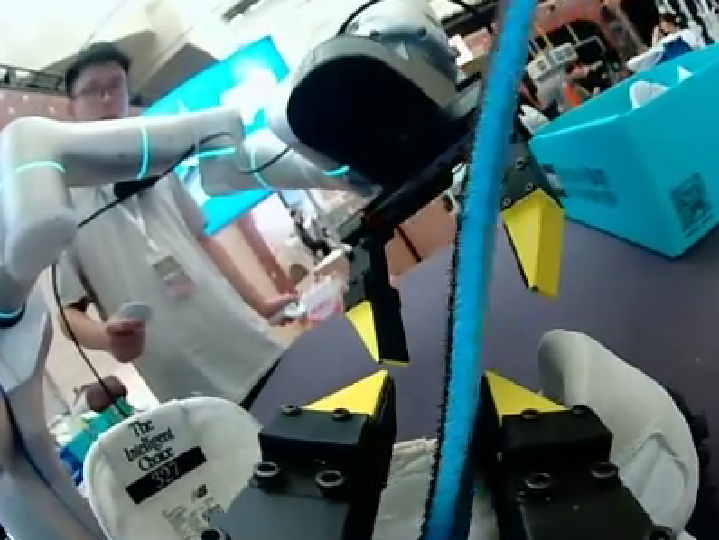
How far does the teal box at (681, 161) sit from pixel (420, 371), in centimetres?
34.0
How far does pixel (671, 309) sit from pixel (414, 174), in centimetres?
21.7
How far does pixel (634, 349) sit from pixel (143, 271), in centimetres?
89.9
